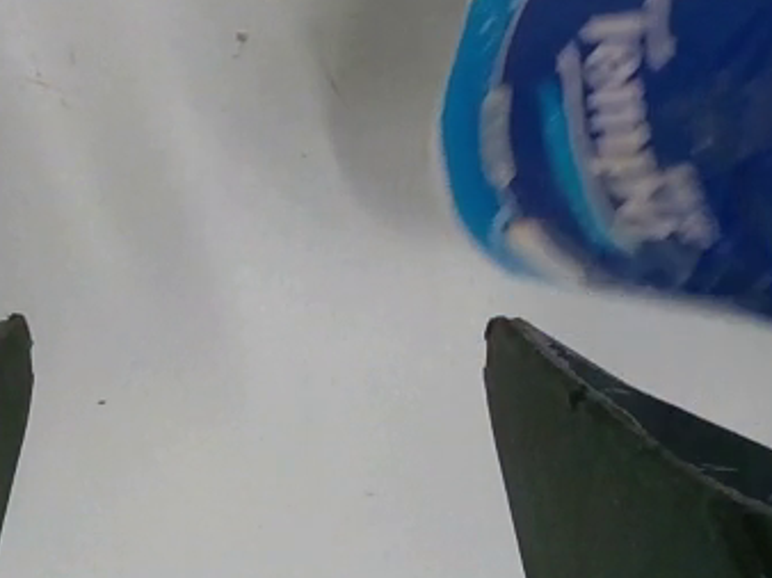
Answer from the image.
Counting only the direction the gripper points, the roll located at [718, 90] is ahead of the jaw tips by 4.6 cm.
